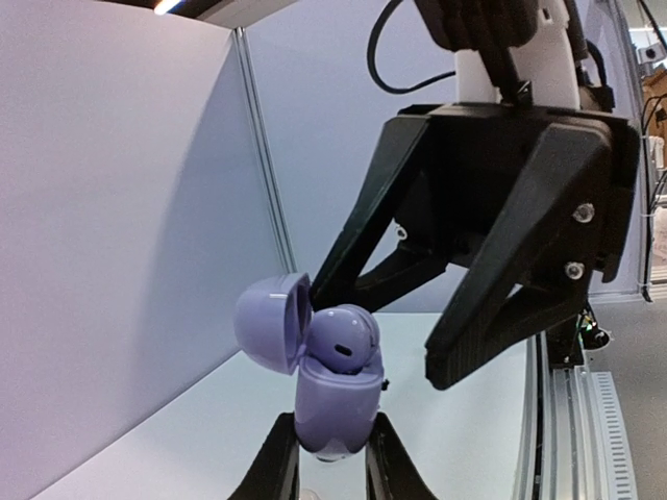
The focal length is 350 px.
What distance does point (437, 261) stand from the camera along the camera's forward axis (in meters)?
0.139

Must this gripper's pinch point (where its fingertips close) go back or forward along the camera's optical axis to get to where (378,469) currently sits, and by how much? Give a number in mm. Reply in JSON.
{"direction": "back", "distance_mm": 22}

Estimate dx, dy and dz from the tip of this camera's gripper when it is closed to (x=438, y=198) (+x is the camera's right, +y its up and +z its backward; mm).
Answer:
(40, 70, -37)

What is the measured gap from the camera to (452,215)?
0.136m

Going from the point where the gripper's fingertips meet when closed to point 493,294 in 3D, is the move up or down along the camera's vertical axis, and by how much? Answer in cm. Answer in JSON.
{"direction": "up", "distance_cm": 4.1}

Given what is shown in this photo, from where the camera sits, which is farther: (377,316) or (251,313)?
(377,316)

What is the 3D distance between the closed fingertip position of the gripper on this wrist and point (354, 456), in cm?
46.5

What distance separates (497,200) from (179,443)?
67.1 cm

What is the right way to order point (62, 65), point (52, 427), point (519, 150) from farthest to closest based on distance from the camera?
point (62, 65), point (52, 427), point (519, 150)

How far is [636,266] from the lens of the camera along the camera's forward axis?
65.4cm

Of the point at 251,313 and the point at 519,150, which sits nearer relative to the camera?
the point at 251,313

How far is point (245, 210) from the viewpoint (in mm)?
999

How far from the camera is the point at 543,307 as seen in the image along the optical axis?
101 mm

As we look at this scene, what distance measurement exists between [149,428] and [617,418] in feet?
2.760

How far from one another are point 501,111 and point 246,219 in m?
0.942

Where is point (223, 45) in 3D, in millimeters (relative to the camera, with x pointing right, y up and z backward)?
(-326, 607, -931)

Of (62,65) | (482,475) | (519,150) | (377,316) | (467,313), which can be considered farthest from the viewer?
(377,316)

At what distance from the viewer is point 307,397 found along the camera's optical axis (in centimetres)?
8.0

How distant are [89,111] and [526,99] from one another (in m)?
0.771

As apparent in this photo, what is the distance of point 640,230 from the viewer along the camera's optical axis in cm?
62.8

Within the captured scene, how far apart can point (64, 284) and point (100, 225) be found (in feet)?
0.467

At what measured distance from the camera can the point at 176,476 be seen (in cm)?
46.3

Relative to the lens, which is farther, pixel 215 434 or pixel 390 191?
pixel 215 434

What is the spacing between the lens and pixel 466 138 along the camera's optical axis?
0.117m

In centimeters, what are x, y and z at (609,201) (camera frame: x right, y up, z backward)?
(9.6, 1.5, -9.7)

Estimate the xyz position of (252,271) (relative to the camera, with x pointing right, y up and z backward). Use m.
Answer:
(-0.225, -0.075, -1.006)

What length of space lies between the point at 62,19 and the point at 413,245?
2.760ft
